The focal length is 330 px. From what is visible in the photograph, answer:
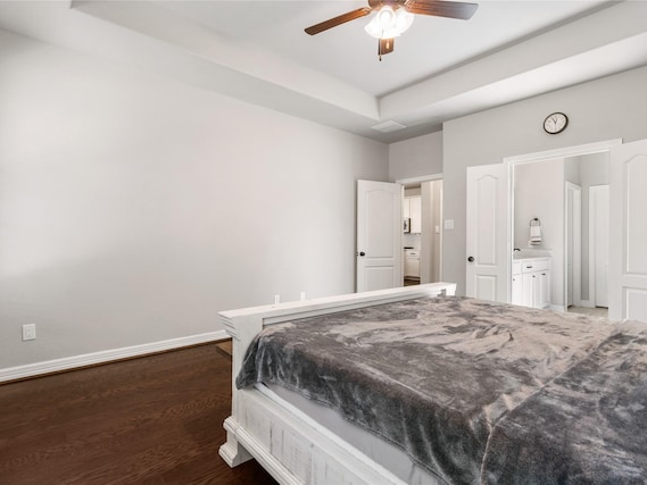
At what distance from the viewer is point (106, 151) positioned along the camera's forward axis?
3.01 metres

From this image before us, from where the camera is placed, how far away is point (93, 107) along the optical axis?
2.95 meters

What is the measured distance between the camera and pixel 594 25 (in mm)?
2674

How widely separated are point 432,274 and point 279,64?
15.9 ft

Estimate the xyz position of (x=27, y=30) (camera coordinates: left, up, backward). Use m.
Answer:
(2.27, 1.63, -2.59)

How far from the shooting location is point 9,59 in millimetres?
2604

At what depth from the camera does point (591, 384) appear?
99cm

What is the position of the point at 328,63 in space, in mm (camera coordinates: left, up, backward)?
(-49, 1888, -3515)

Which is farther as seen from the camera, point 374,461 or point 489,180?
point 489,180

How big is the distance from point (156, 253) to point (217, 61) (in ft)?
6.20

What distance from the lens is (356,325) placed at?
5.41 feet

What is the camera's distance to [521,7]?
8.65ft

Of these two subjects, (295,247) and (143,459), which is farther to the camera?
(295,247)

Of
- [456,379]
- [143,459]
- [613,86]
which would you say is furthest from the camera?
[613,86]

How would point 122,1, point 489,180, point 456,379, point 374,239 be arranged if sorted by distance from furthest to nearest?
point 374,239, point 489,180, point 122,1, point 456,379

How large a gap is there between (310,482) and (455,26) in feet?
11.2

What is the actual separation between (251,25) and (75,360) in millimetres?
3255

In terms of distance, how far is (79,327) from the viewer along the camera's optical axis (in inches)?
114

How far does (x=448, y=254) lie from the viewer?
440 cm

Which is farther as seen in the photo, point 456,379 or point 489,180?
point 489,180

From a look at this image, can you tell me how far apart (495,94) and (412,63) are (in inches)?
37.4

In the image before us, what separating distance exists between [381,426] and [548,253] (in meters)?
5.32

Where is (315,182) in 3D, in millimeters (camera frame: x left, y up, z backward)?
(108, 830, -4611)
